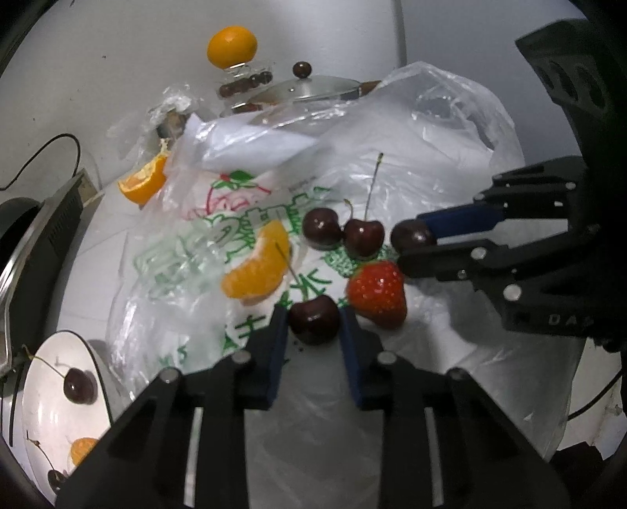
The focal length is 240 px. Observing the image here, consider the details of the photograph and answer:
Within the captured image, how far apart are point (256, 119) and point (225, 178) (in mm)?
41

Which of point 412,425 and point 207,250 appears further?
point 207,250

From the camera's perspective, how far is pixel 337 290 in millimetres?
145

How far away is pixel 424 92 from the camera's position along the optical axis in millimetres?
131

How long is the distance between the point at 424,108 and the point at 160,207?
19.2 centimetres

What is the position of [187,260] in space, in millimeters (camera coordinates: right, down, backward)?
(-91, 5, -160)

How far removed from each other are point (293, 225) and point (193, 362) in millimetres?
122

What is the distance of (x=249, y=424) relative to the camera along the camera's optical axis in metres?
0.10

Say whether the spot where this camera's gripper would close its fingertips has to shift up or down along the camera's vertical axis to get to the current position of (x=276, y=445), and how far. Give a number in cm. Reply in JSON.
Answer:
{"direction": "down", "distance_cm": 5.8}

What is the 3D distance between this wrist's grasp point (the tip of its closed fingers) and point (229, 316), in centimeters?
5.3

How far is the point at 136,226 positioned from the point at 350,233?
0.460 feet

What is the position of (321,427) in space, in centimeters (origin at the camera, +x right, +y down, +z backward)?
(0.4, 8.3, -9.3)

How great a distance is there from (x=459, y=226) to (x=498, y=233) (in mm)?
64

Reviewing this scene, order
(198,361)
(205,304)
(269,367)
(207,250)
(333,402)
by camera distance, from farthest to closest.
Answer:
1. (207,250)
2. (205,304)
3. (198,361)
4. (333,402)
5. (269,367)

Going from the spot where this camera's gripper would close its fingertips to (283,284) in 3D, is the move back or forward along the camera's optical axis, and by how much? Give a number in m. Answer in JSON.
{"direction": "forward", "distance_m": 0.022}

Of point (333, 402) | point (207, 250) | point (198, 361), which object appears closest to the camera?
point (333, 402)

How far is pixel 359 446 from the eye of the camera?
83 mm

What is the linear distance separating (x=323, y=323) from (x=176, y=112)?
0.43 meters

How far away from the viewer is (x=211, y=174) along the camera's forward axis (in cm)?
13.0

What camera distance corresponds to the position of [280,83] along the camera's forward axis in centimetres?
30.2

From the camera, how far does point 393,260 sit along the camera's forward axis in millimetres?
153

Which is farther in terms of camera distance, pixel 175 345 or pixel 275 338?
pixel 175 345

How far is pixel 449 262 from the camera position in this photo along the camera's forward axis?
102 millimetres

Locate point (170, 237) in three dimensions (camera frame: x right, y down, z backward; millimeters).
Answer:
(-93, -10, -138)

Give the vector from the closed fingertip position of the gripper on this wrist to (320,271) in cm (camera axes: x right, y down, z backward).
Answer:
(0.6, -2.3, -2.6)

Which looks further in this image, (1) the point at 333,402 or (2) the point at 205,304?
(2) the point at 205,304

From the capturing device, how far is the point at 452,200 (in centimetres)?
16.7
